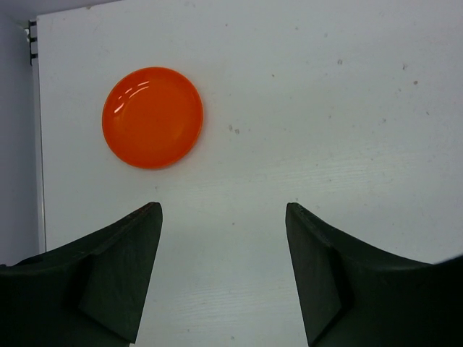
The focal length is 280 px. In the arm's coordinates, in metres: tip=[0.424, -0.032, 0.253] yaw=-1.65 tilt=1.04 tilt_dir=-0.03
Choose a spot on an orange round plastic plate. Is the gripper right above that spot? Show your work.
Orange round plastic plate: pixel (153, 117)
Spot straight below the gripper: (246, 215)
Gap right in the image: about -0.133 m
Gap up in the image: about 0.142 m
Image right, in the arm's axes = (cos(yaw), sin(yaw)) = (cos(-1.65), sin(-1.65)) = (-0.079, -0.997)
Image up, in the arm's axes = (-sin(yaw), cos(yaw)) = (0.997, -0.079)
Move = gap right * image right + gap up * image up = -0.133 * (-0.079, -0.997) + 0.142 * (0.997, -0.079) = (0.152, 0.121) m
Target = tip + move = (0.424, -0.032) + (0.152, 0.121) = (0.576, 0.089) m
Length of the move = sqrt(0.152^2 + 0.121^2) = 0.194 m
Lined up (within 0.02 m)? 0.194 >= 0.02, so no
